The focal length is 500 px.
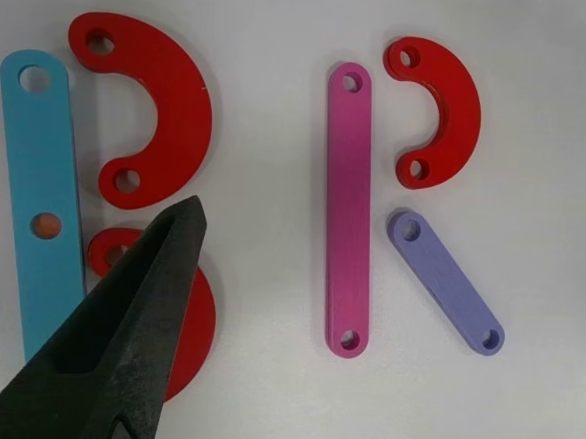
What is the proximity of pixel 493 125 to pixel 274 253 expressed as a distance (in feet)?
0.42

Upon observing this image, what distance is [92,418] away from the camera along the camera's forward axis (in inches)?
2.78

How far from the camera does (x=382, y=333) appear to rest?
0.760 feet

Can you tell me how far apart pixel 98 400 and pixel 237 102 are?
0.16 metres

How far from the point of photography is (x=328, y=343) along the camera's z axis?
22.2 cm

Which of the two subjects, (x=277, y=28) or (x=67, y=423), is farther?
(x=277, y=28)

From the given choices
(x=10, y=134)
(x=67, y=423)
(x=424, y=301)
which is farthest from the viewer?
(x=424, y=301)

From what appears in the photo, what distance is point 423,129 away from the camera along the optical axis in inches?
9.22

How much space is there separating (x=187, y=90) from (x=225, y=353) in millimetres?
108

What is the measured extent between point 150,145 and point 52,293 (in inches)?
2.51

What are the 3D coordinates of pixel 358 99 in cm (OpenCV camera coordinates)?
(2.9, -5.3, 21.9)

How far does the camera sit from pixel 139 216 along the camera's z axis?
0.680 ft

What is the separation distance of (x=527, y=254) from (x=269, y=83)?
0.509 feet

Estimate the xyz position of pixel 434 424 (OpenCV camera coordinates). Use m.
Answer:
(0.070, 0.102, 0.239)

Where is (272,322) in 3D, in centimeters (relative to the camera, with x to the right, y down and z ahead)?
(-0.8, 4.5, 22.0)

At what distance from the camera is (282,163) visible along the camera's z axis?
22.0 cm

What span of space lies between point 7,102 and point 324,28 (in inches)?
4.90

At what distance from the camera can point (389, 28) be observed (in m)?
0.23

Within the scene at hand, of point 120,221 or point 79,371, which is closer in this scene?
point 79,371

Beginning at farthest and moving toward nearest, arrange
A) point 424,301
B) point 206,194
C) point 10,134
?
1. point 424,301
2. point 206,194
3. point 10,134

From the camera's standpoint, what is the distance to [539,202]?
25.0 centimetres

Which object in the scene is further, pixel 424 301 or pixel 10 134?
pixel 424 301

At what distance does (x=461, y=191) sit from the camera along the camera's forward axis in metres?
0.24
